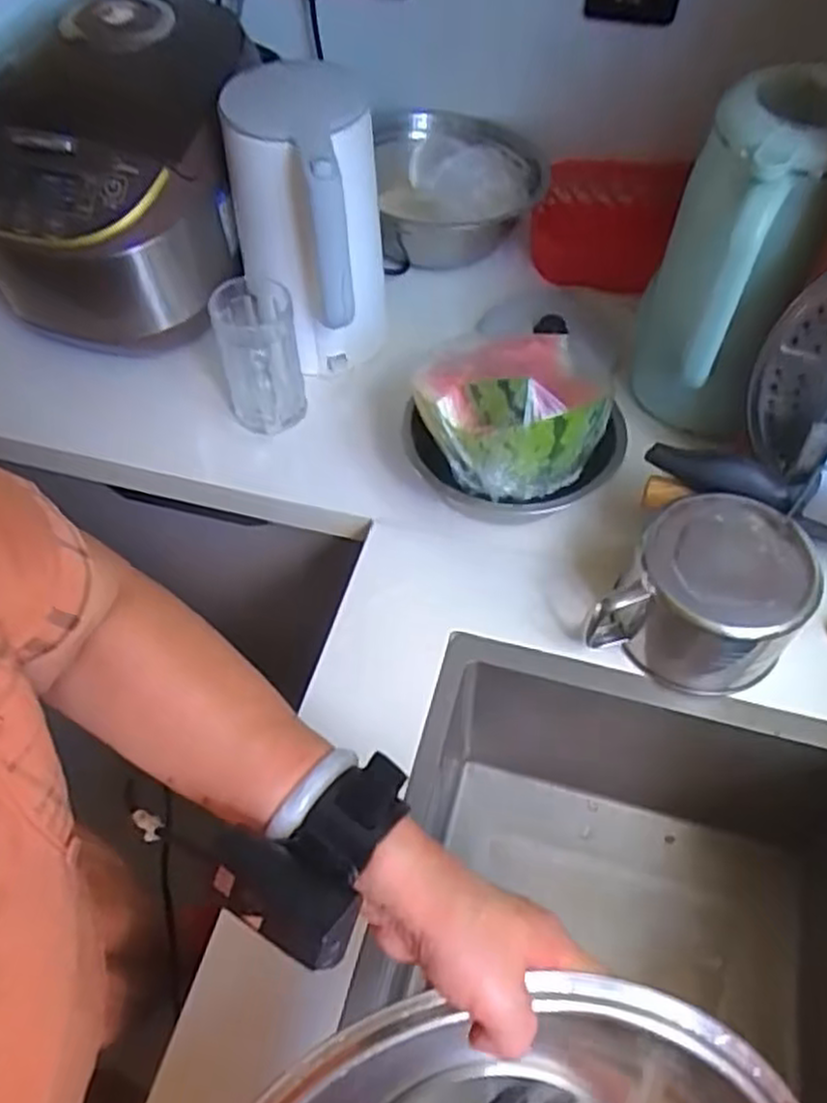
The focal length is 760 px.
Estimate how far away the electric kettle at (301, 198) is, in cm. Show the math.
Opposite edges: (288, 62), (332, 373)
Actual size: about 30.1 cm
Size in pixels = sqrt((332 - 288)^2 + (373 - 62)^2) = 314 px
Distance from the camera = focal length * actual size / size in pixels = 760 * 30.1 / 314 = 72.9 cm
